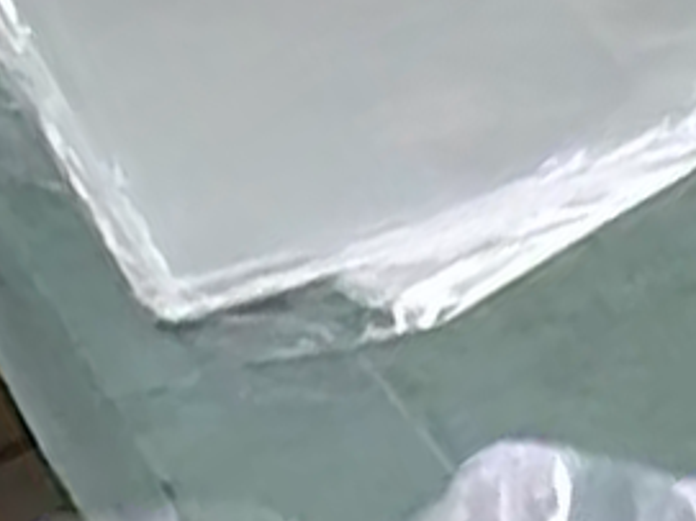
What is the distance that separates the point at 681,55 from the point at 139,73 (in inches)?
7.03

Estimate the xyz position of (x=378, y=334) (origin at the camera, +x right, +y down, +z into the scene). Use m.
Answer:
(0.009, 0.021, 0.526)

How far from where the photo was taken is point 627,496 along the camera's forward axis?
426 millimetres

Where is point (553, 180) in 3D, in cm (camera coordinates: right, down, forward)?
(6.4, -2.5, 56.6)

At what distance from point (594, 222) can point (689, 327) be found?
54 millimetres

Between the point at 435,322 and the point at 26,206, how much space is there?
15.1cm

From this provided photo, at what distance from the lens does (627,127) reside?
580 millimetres

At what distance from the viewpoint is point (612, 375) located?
20.05 inches

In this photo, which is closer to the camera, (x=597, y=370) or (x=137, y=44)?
(x=597, y=370)

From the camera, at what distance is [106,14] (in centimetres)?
63.5

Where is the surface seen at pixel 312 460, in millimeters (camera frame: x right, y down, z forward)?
(-9, 54, 494)

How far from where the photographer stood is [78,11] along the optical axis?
0.639 m

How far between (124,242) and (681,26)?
0.211 m

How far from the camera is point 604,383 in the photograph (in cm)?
50.6

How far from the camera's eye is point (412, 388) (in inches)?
20.19

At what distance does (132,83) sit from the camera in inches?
23.49

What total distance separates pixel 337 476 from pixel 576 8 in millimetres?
211

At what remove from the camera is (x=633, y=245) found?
1.818 ft
